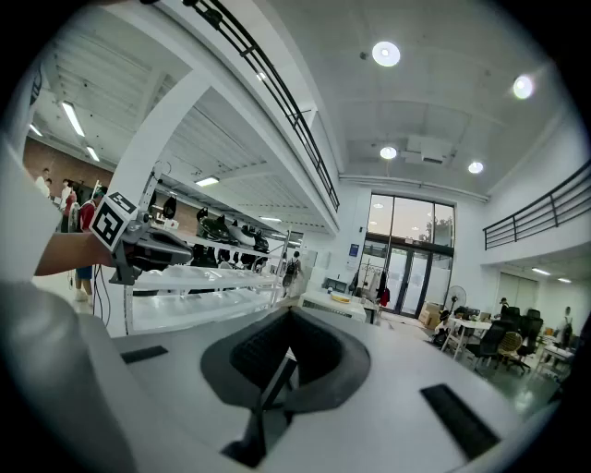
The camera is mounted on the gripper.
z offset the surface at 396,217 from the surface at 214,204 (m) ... 3.0
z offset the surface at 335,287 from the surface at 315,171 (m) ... 2.2
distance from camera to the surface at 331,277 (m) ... 4.8
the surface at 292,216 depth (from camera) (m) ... 5.0
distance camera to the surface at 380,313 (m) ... 3.9
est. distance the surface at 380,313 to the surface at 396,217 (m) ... 3.5
